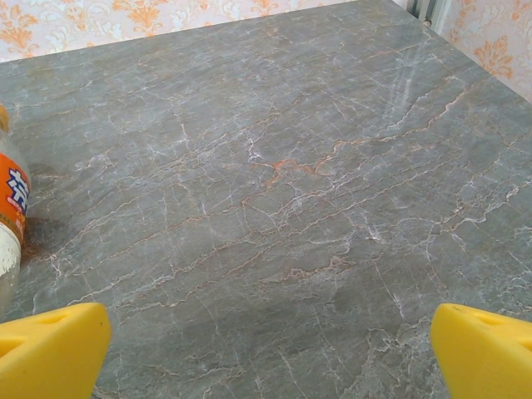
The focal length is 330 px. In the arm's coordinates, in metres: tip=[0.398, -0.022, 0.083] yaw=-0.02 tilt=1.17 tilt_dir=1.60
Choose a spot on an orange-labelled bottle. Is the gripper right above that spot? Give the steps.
Orange-labelled bottle: pixel (10, 216)
Where the gripper would land: (285, 375)
Offset right in the image ≈ -0.141 m
Offset up in the image ≈ 0.068 m
Image right, in the arm's axes = (cos(yaw), sin(yaw)) = (cos(-0.02), sin(-0.02)) = (1.000, -0.020)
Image up, in the arm's axes = (-sin(yaw), cos(yaw)) = (0.020, 1.000)
Move = offset right × image right + offset up × image up = -0.141 × (1.000, -0.020) + 0.068 × (0.020, 1.000) = (-0.140, 0.071) m
New position = tip + move = (0.398, -0.022) + (-0.140, 0.071) = (0.258, 0.049) m
Distance to move = √((-0.140)² + 0.071²) = 0.157 m
Lined up (within 0.02 m)? 0.157 ≥ 0.02, so no
